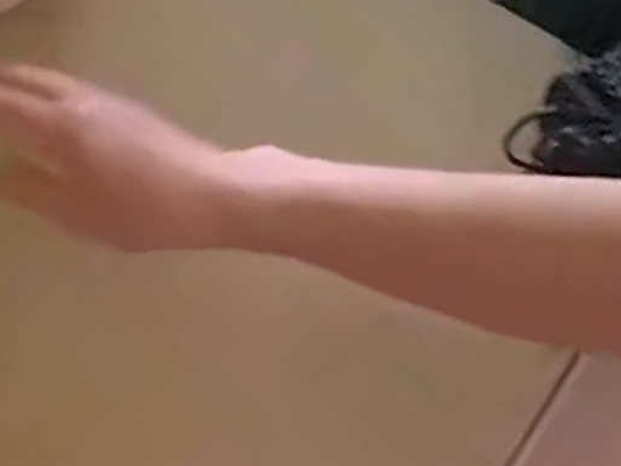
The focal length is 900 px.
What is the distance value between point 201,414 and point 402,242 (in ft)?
0.529

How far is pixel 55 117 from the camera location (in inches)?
15.42

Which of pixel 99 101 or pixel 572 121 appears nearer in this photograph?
pixel 99 101

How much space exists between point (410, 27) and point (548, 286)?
0.289m

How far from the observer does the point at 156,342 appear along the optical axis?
0.483 meters

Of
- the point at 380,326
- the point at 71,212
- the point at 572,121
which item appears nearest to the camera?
the point at 71,212

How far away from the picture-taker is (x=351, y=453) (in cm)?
48.0

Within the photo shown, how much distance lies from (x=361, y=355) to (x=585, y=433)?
4.41 inches

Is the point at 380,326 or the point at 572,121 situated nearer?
the point at 380,326

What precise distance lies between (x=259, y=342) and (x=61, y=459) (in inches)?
4.97

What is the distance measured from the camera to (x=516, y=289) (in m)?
0.403

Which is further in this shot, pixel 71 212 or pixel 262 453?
pixel 262 453

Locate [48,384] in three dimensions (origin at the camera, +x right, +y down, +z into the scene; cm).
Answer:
(-14.4, 8.3, 48.2)

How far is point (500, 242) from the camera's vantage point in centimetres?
39.4

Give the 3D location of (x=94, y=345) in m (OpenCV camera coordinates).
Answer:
(-0.118, 0.062, 0.484)

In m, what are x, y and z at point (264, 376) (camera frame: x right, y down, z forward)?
(-0.025, 0.077, 0.482)

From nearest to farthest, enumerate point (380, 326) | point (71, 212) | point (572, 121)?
1. point (71, 212)
2. point (380, 326)
3. point (572, 121)

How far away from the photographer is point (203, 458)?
485 mm

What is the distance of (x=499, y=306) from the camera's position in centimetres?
41.0

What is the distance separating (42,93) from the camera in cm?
39.7

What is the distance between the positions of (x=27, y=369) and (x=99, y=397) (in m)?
0.042

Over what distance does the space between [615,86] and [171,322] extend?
11.21 inches

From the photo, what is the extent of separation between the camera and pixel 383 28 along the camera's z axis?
0.644 meters
